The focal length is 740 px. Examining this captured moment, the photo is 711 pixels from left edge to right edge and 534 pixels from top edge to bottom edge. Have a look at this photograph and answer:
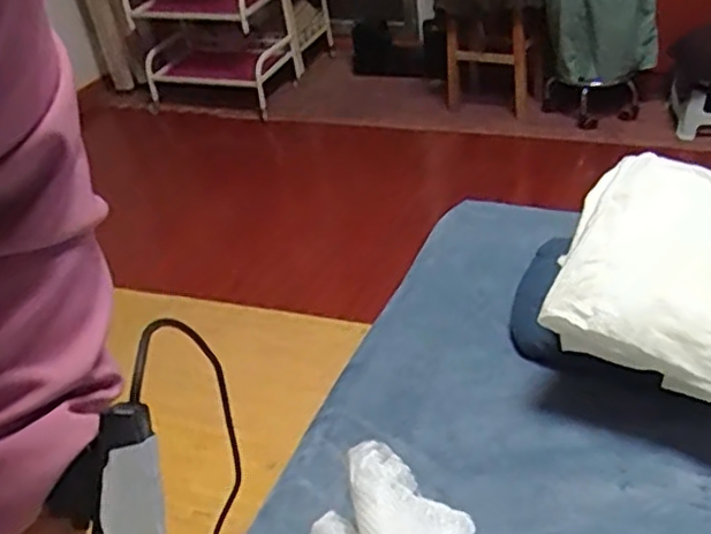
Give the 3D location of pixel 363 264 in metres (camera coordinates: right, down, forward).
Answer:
(0.032, -0.007, 2.682)

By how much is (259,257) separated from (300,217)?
0.677 feet

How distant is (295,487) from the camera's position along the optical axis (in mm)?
598

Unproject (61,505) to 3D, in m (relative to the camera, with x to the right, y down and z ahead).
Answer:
(-0.142, 0.116, 0.376)

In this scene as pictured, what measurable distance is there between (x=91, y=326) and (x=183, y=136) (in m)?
2.498

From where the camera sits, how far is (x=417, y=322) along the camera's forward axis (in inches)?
28.77

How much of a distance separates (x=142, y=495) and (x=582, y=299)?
365 mm

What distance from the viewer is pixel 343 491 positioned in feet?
1.876

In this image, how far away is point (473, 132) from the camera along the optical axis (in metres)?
2.542

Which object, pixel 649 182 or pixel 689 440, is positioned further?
pixel 649 182

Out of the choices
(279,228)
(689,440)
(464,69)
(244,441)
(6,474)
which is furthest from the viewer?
(279,228)

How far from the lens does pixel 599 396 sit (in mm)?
627

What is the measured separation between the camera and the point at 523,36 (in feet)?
7.256

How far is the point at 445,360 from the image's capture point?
2.241 ft

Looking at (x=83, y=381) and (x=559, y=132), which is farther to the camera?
(x=559, y=132)

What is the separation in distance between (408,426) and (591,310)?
0.183 meters

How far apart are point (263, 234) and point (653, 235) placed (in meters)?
2.196

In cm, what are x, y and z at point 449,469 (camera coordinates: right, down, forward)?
(7.4, 15.9, 57.4)

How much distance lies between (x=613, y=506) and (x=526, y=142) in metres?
2.020

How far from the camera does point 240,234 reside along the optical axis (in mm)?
2774

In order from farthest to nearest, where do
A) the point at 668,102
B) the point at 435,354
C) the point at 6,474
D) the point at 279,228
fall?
the point at 279,228, the point at 668,102, the point at 435,354, the point at 6,474

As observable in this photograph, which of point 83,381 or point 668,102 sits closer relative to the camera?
point 83,381

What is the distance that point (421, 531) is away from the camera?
488 millimetres
